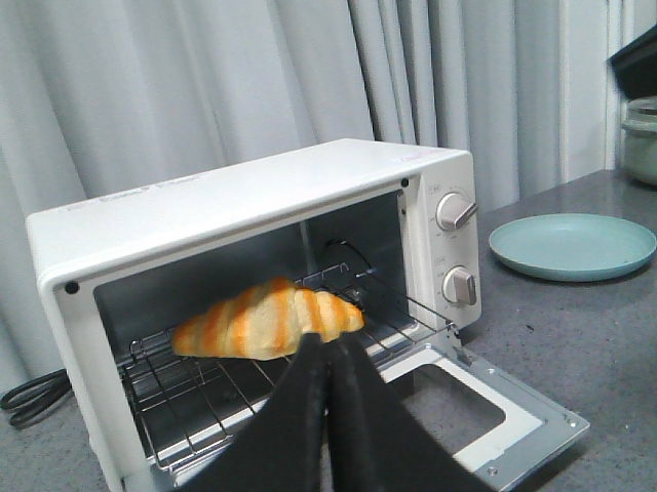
Input: What's the actual width across the bread located at (261,323)?
Output: 6.0 cm.
Input: real length of the bread located at (261,323)?
Output: 14.4 cm.
Input: Hey, which is nearer the camera, the plate located at (559,246) or the bread located at (261,323)?
Output: The bread.
Input: I'd like the distance from the camera to the oven located at (368,222).
Output: 51.8 cm.
